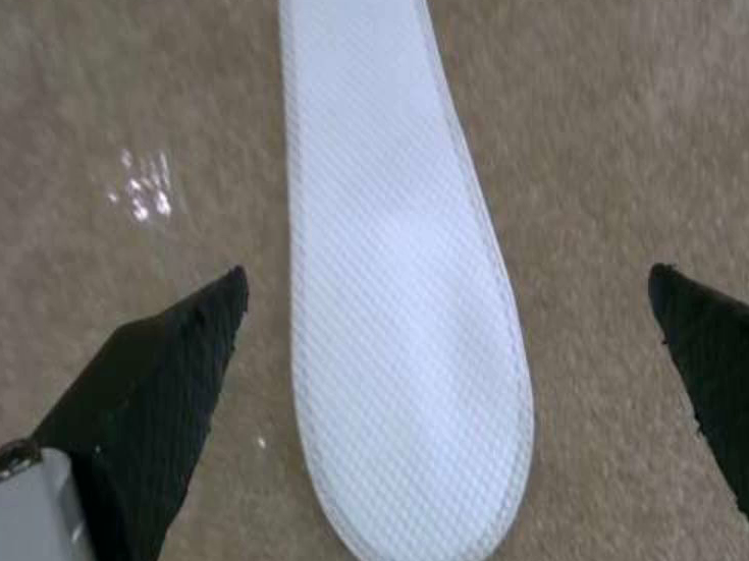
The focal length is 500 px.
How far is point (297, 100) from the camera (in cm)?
28.2
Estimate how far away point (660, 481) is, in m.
0.25
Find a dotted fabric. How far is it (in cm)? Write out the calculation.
Location: (415, 392)
Opposite edges: (292, 278), (496, 244)
Size in the image = √((496 - 292)² + (278 - 244)²) = 207 px
Real size ≈ 10.7 cm
Depth = focal length · real size / size in the image = 500 · 10.7 / 207 = 25.8 cm
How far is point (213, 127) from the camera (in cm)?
28.3
